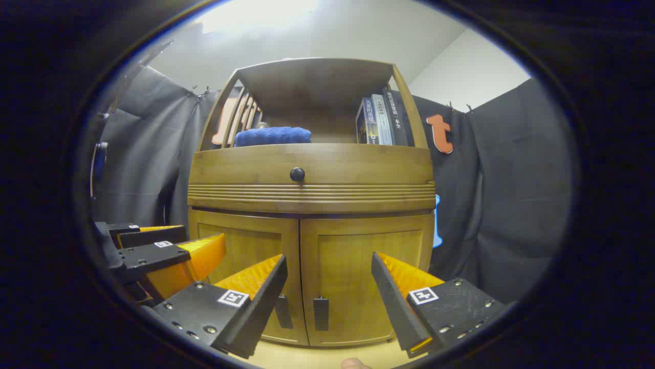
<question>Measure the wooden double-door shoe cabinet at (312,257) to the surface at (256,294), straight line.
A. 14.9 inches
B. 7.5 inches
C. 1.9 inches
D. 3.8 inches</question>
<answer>B</answer>
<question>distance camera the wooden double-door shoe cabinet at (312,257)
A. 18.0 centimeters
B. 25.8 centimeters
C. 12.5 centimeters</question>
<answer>B</answer>
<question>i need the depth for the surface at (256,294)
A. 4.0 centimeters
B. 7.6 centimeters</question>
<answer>B</answer>
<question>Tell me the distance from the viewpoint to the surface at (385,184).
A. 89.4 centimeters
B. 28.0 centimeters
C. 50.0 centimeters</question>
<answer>B</answer>
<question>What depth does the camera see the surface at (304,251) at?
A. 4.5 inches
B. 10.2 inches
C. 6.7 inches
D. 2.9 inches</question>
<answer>B</answer>
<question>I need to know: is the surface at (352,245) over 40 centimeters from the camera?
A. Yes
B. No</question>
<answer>B</answer>
